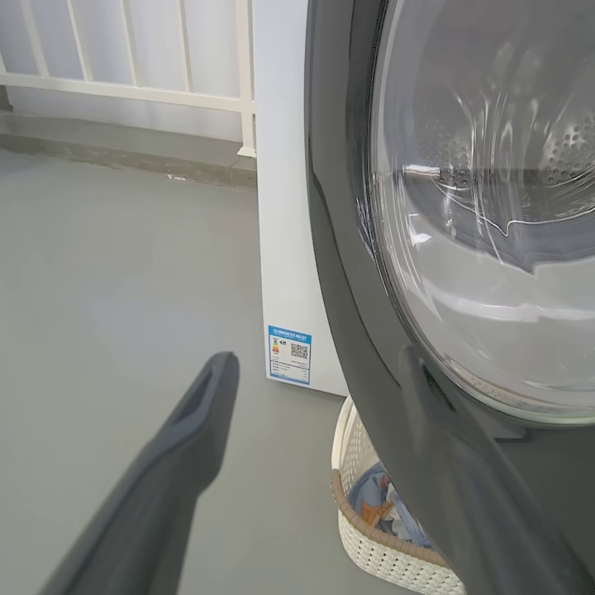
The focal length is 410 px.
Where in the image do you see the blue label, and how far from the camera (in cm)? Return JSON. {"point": [289, 354], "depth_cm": 58.0}
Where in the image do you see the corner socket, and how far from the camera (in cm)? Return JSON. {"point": null, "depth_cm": null}
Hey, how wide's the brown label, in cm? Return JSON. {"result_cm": null}
